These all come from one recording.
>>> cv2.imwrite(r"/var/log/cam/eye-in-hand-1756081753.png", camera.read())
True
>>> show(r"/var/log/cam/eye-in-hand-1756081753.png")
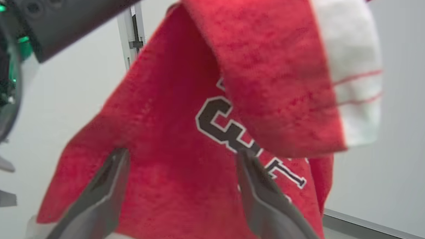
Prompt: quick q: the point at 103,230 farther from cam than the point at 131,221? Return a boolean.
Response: False

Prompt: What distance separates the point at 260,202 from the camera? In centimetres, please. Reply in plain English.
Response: Approximately 8.5 cm.

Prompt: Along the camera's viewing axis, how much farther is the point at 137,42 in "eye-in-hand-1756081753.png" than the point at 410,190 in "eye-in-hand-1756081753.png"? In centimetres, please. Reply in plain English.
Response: 17.9 cm, approximately.

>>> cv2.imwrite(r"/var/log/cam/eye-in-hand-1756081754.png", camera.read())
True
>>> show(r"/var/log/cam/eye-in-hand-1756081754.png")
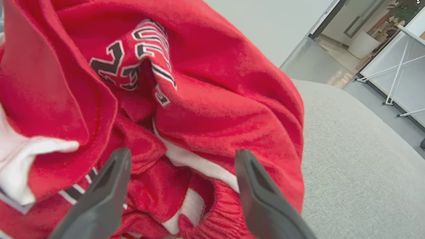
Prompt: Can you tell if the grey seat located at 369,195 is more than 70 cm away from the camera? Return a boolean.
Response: False

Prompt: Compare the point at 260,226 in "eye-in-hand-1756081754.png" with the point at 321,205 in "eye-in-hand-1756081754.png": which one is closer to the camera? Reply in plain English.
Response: The point at 260,226 in "eye-in-hand-1756081754.png" is closer to the camera.

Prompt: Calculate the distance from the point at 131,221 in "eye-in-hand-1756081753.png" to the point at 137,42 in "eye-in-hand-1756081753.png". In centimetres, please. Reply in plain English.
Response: Roughly 74.8 cm in a straight line.

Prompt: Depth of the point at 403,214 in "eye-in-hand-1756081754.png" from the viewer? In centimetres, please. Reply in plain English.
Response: The camera is 42.1 cm from the point at 403,214 in "eye-in-hand-1756081754.png".

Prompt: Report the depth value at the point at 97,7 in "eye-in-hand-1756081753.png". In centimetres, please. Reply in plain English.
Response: Depth: 8.0 cm.

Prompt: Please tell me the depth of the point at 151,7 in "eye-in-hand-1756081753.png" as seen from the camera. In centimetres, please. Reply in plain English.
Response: Roughly 72.8 cm.

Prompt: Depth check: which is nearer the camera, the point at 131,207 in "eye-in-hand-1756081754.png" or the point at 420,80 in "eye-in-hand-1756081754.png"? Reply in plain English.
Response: Closer: the point at 131,207 in "eye-in-hand-1756081754.png"

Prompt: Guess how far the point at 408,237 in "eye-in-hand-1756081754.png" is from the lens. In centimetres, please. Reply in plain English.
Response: Depth: 37.9 cm.

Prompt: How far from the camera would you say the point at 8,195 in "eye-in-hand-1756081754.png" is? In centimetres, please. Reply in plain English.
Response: The depth is 8.2 cm.

